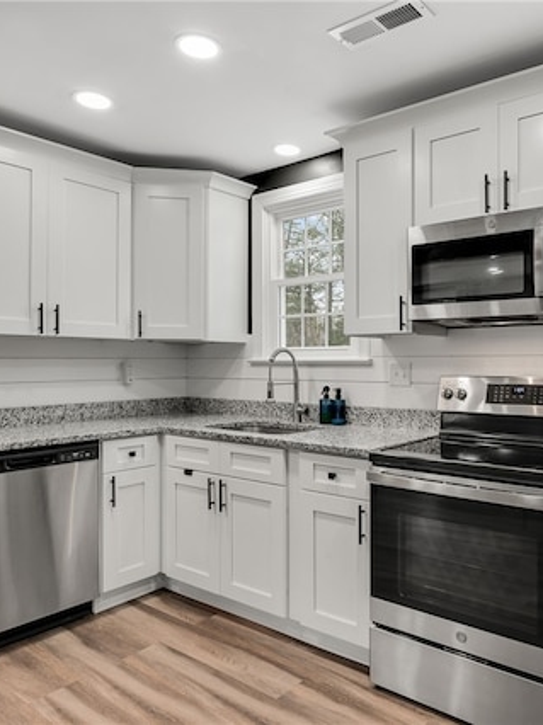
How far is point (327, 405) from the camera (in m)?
3.20
